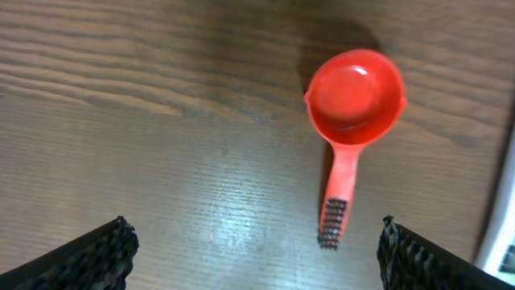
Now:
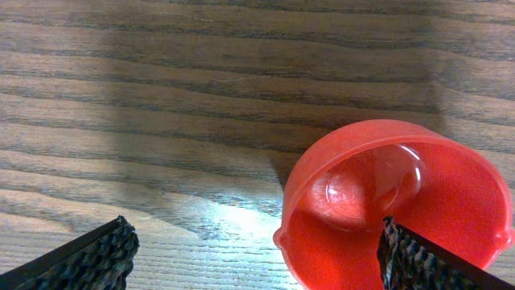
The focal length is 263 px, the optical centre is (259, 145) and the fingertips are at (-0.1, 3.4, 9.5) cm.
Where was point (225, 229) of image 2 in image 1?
[273, 118]
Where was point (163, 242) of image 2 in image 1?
[236, 125]
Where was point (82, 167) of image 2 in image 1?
[197, 77]
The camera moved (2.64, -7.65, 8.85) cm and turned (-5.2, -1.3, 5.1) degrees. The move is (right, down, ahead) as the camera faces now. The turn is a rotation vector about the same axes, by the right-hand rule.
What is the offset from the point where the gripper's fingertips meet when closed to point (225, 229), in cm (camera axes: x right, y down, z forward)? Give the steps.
Match in image 1: (273, 118)
Lens distortion: small
With the camera's turn undone = (273, 118) rotated by (5.2, 1.3, -5.1) degrees = (276, 92)
Shift in y = 92 - 229 = -137 px
Pixels from centre = 92 - 145 = -53 px
Depth = (focal length * move down - pixels from centre * move ahead) / shift = (263 * (-7.65) - (-53) * 8.85) / (-137) = (-2011.95 - (-469.05)) / (-137) = -1542.9 / (-137) = 11.3 cm
Right of the camera = (x - centre x) * depth / focal length = (225 - 259) * 11.3 / 263 = -1.5 cm
Down from the camera = (y - centre y) * depth / focal length = (229 - 145) * 11.3 / 263 = 3.6 cm
From the fingertips = (right, down, depth) - fingertips = (-1.5, 3.6, 11.3) - (-0.1, 3.4, 9.5) = (-1.4, 0.2, 1.8) cm
Between the fingers? maybe
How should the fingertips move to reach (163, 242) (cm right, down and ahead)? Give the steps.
Match in image 1: (236, 125)
Lens distortion: small
With the camera's turn undone = (236, 125) rotated by (5.2, 1.3, -5.1) degrees = (239, 103)
Shift in y = 103 - 242 = -139 px
Pixels from centre = 103 - 145 = -42 px
Depth = (focal length * move down - pixels from centre * move ahead) / shift = (263 * (-7.65) - (-42) * 8.85) / (-139) = (-2011.95 - (-371.7)) / (-139) = -1640.25 / (-139) = 11.8 cm
Right of the camera = (x - centre x) * depth / focal length = (163 - 259) * 11.8 / 263 = -4.3 cm
Down from the camera = (y - centre y) * depth / focal length = (242 - 145) * 11.8 / 263 = 4.4 cm
From the fingertips = (right, down, depth) - fingertips = (-4.3, 4.4, 11.8) - (-0.1, 3.4, 9.5) = (-4.2, 1.0, 2.3) cm
Between the fingers? no
